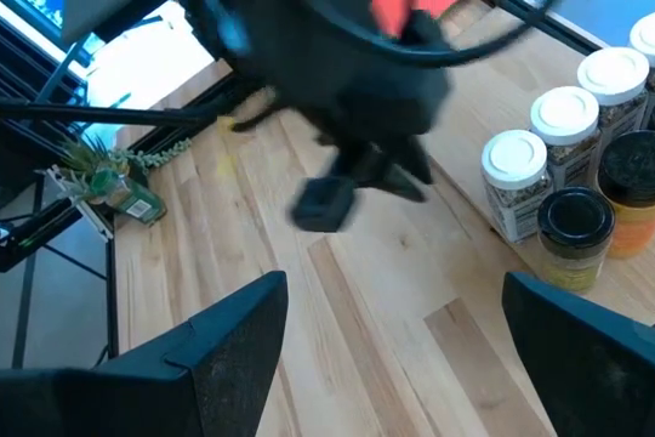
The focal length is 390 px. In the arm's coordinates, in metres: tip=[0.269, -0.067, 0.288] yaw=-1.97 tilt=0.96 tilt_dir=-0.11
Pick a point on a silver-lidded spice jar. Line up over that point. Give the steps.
Silver-lidded spice jar: at (613, 71)
Spot straight below the gripper: (501, 401)
Offset right in the image ≈ 0.127 m
Offset up in the image ≈ 0.195 m
Image right, in the arm's axes = (cos(yaw), sin(yaw)) = (cos(-1.97), sin(-1.97)) = (-0.389, -0.921)
Image up, in the arm's axes = (-sin(yaw), cos(yaw)) = (0.921, -0.389)
Move = offset right · image right + offset up · image up = 0.127 · (-0.389, -0.921) + 0.195 · (0.921, -0.389) = (0.130, -0.193) m
Goal = tip + move = (0.269, -0.067) + (0.130, -0.193) = (0.399, -0.260) m
Distance to move = √(0.130² + (-0.193)²) = 0.233 m
Lined up already (within 0.02 m)? 0.233 ≥ 0.02, so no
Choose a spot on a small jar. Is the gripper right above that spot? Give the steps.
Small jar: at (518, 187)
Spot straight below the gripper: (501, 401)
Offset right in the image ≈ 0.048 m
Offset up in the image ≈ 0.126 m
Image right, in the arm's axes = (cos(yaw), sin(yaw)) = (cos(-1.97), sin(-1.97)) = (-0.389, -0.921)
Image up, in the arm's axes = (-sin(yaw), cos(yaw)) = (0.921, -0.389)
Move = offset right · image right + offset up · image up = 0.048 · (-0.389, -0.921) + 0.126 · (0.921, -0.389) = (0.097, -0.093) m
Goal = tip + move = (0.269, -0.067) + (0.097, -0.093) = (0.366, -0.160) m
Distance to move = √(0.097² + (-0.093)²) = 0.134 m
Lined up (within 0.02 m)? 0.134 ≥ 0.02, so no
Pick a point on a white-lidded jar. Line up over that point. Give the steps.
White-lidded jar: at (564, 111)
Spot straight below the gripper: (501, 401)
Offset right in the image ≈ 0.089 m
Offset up in the image ≈ 0.171 m
Image right, in the arm's axes = (cos(yaw), sin(yaw)) = (cos(-1.97), sin(-1.97)) = (-0.389, -0.921)
Image up, in the arm's axes = (-sin(yaw), cos(yaw)) = (0.921, -0.389)
Move = offset right · image right + offset up · image up = 0.089 · (-0.389, -0.921) + 0.171 · (0.921, -0.389) = (0.123, -0.148) m
Goal = tip + move = (0.269, -0.067) + (0.123, -0.148) = (0.392, -0.215) m
Distance to move = √(0.123² + (-0.148)²) = 0.192 m
Lined up already (within 0.02 m)? 0.192 ≥ 0.02, so no
